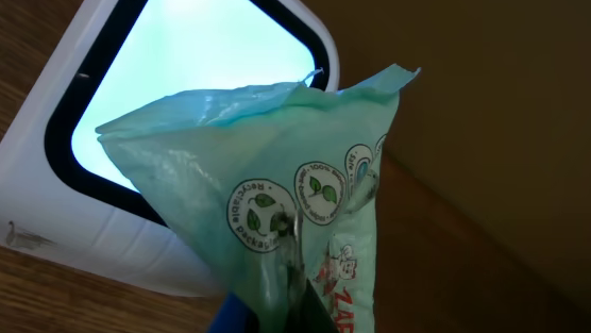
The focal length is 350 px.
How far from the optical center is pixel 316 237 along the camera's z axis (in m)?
0.079

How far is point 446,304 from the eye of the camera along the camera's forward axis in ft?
1.080

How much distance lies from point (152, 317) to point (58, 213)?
0.092m

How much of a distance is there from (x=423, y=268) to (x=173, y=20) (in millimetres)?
291

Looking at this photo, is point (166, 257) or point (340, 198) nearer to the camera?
point (340, 198)

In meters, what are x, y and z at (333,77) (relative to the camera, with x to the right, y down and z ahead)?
(0.016, -0.038, 0.149)

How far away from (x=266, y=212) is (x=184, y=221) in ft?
0.059

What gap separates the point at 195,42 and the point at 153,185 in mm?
59

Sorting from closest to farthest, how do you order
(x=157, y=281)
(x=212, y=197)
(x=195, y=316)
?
1. (x=212, y=197)
2. (x=157, y=281)
3. (x=195, y=316)

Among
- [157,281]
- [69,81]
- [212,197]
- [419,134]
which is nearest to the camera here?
[212,197]

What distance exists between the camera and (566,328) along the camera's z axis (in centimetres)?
50.0

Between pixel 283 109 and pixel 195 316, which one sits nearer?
pixel 283 109

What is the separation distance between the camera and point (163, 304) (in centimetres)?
16.9

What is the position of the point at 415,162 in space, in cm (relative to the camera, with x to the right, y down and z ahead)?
(10.9, -0.4, 32.2)

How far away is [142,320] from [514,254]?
1.436 feet

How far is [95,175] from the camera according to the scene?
10.2cm

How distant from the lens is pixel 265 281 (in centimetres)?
7.1

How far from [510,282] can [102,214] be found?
461 millimetres

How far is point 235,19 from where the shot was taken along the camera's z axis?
0.396ft

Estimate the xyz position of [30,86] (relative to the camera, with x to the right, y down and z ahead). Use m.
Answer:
(-0.119, -0.036, 0.147)

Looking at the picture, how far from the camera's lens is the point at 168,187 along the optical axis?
0.247 feet

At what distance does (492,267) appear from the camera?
397 mm

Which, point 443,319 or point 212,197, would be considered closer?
point 212,197
